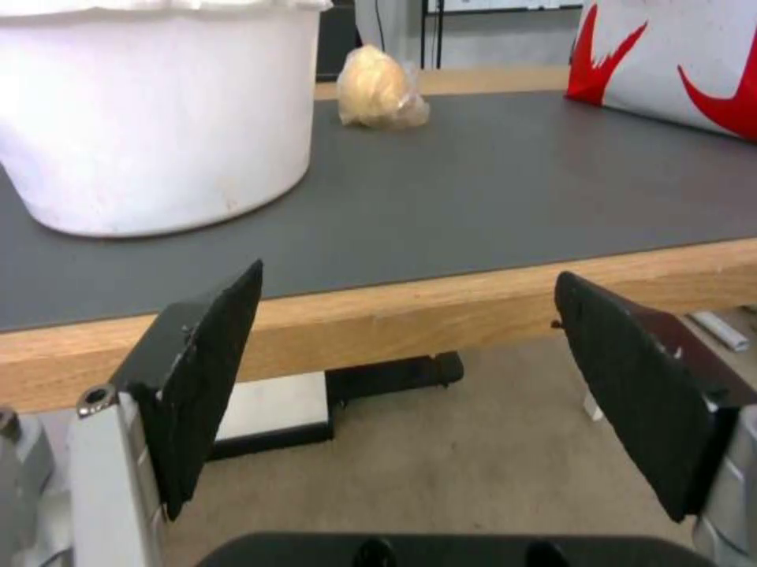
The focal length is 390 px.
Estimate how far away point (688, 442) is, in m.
0.078
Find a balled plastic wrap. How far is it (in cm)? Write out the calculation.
Location: (377, 91)
Endpoints: (337, 86), (416, 86)
Span in pixels = 416 - 337 = 79 px
Real span ~ 8.6 cm
Distance = focal length * real span / span in pixels = 390 * 8.6 / 79 = 42.5 cm
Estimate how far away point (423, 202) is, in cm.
27.6
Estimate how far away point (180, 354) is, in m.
0.084
